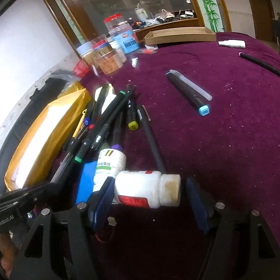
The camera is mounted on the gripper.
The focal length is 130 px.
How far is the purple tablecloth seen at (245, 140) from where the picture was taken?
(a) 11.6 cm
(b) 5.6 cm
(a) 11.6 cm
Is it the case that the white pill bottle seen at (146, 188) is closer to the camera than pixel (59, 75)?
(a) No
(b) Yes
(b) Yes
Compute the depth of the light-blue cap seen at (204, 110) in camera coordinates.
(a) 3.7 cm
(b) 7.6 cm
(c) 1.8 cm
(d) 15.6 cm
(d) 15.6 cm
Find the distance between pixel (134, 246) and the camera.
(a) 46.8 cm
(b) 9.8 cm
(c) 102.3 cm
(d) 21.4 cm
(b) 9.8 cm
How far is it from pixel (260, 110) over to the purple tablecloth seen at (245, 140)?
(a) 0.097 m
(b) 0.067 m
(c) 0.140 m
(b) 0.067 m
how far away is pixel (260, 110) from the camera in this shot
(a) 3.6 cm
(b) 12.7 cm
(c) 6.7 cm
(b) 12.7 cm
